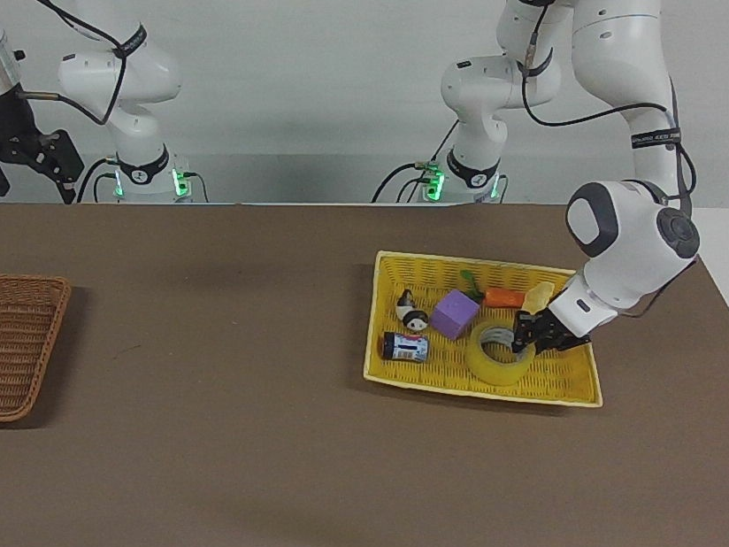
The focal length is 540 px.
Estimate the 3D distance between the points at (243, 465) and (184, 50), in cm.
126.2
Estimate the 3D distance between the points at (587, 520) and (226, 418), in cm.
59.4
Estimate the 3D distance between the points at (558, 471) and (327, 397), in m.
0.40
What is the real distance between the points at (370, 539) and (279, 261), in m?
0.57
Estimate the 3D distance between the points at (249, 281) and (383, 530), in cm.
53.5
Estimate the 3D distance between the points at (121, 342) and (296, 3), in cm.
107.0
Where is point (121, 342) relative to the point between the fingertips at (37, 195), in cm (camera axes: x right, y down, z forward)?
1.1, 21.4, 30.9
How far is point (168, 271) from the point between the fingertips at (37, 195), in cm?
43.1
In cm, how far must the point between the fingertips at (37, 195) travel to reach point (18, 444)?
43.9
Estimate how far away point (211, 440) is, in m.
0.91
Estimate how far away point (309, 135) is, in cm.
185.5
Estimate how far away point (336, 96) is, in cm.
174.0
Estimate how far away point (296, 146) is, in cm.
188.8
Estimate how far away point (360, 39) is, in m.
1.59
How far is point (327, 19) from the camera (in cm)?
153.6
